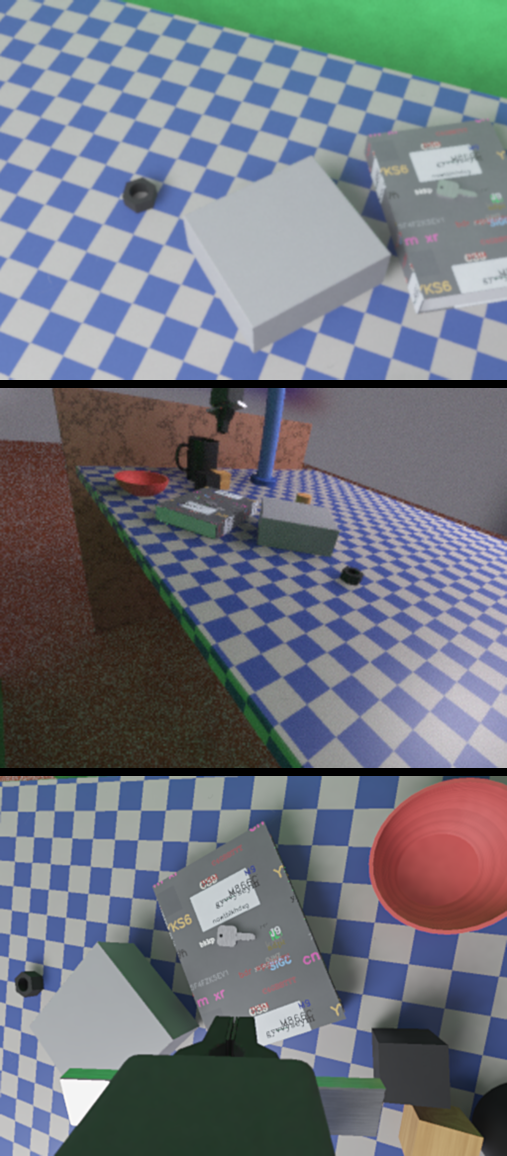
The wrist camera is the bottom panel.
<question>How far forward until the jaws are level with the nut @ [34, 984]?
a) 3.4 inches
b) 8.8 inches
c) 5.4 inches
d) 2.1 inches</question>
<answer>b</answer>
<question>In the gripper frame, how far must I translate up or down so I'm aligned with the cube @ [412, 1066]?
a) 2.7 inches up
b) 2.7 inches down</question>
<answer>b</answer>
<question>How far is it, along the gripper's heading, from the fingertips to the bowl @ [445, 857]?
a) 3.8 inches
b) 8.8 inches
c) 5.8 inches</question>
<answer>c</answer>
<question>The nut @ [34, 984] — left of the gripper or not?
a) No
b) Yes</question>
<answer>b</answer>
<question>Is the gap between the fingertips and the block @ [438, 1133] smaller than 4 inches?
a) No
b) Yes</question>
<answer>a</answer>
<question>Determine if the end effector, advanced 1.8 inches along its pointing direction, would still be short of the cube @ [412, 1066].
a) No
b) Yes</question>
<answer>b</answer>
<question>The gripper should point straight at the bowl @ [445, 857]. How far must it move in each in-plane direction?
a) 6.8 inches to the left / 3.5 inches down
b) 6.8 inches to the right / 3.5 inches up
c) 6.8 inches to the right / 3.5 inches down
d) 6.8 inches to the left / 3.5 inches up</question>
<answer>b</answer>
